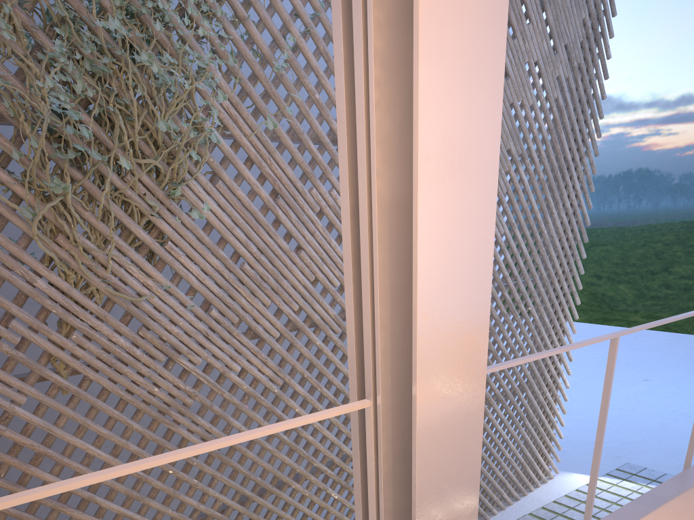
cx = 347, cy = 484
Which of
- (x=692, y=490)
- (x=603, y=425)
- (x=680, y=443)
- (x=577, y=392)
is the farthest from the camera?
(x=577, y=392)

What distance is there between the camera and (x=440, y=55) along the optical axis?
64cm

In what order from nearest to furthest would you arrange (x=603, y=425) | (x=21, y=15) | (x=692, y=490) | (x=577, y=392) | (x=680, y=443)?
(x=692, y=490), (x=603, y=425), (x=21, y=15), (x=680, y=443), (x=577, y=392)

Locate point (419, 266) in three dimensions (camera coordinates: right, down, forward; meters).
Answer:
(0.09, -0.28, 0.72)

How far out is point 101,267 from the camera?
75.3 inches

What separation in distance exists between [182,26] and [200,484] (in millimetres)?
1618

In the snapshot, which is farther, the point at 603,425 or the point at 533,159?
the point at 533,159

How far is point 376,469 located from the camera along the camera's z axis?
3.03ft

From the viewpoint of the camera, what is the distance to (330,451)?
9.86 feet

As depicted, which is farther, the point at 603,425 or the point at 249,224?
the point at 249,224

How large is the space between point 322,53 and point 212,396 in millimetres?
1461

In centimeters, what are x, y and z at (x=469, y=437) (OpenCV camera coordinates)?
(20, -7, 89)

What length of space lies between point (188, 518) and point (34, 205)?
127 centimetres

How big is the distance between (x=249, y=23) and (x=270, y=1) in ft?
0.49

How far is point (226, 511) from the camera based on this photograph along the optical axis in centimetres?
264

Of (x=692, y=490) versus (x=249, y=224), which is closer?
(x=692, y=490)

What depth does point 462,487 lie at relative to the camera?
920mm

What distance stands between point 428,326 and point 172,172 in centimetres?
168

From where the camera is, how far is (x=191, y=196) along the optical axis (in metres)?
2.05

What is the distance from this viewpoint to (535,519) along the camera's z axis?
4280 mm

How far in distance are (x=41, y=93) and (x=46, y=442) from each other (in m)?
1.07

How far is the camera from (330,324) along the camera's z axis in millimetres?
2684

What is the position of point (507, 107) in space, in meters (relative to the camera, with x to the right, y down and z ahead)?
(0.90, -2.11, 3.13)
